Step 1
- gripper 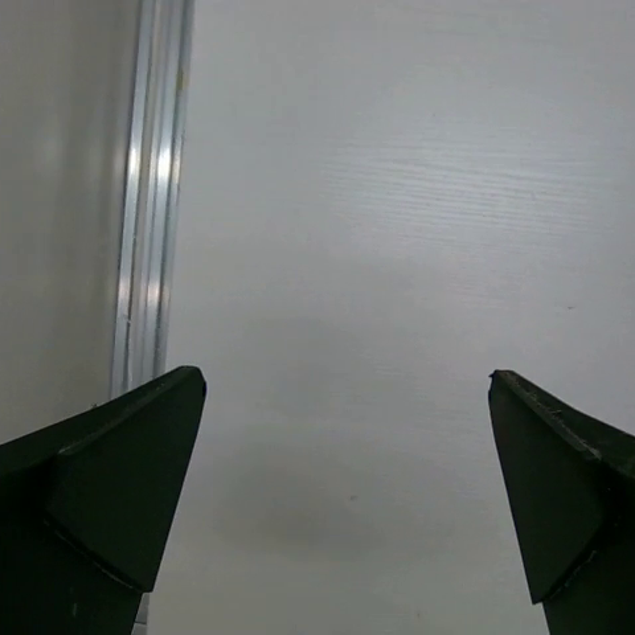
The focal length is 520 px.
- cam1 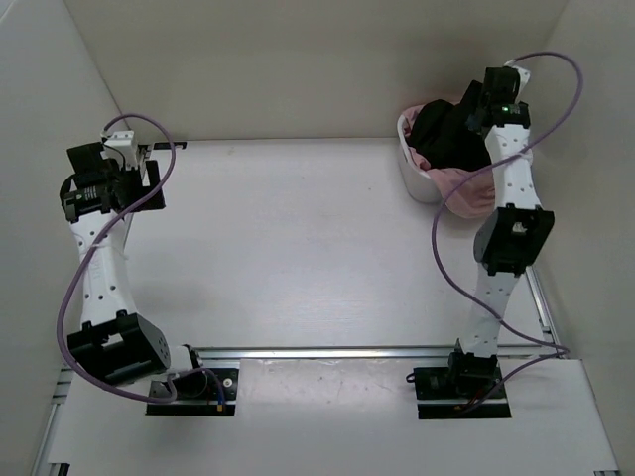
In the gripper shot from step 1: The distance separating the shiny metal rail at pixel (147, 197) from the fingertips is 32.6 cm.
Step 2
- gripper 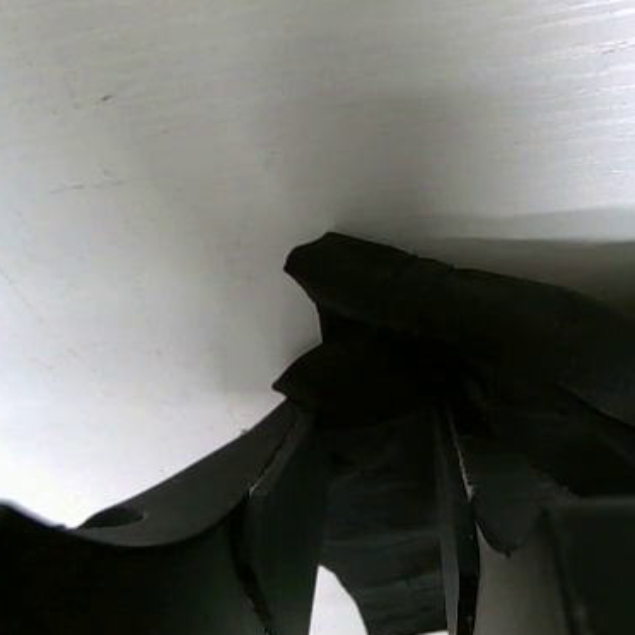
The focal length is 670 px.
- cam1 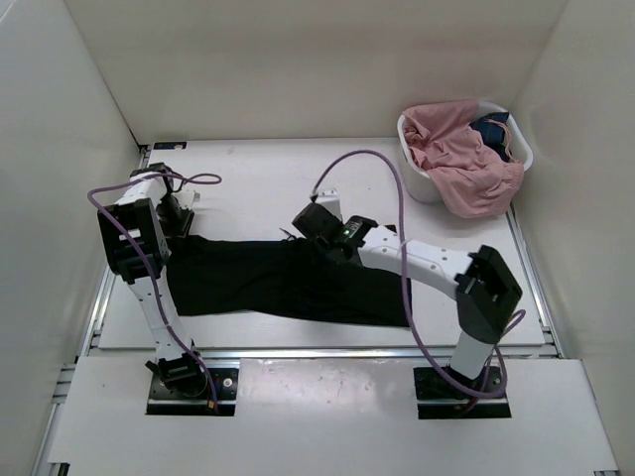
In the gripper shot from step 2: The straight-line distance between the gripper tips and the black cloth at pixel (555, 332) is 4.8 cm.
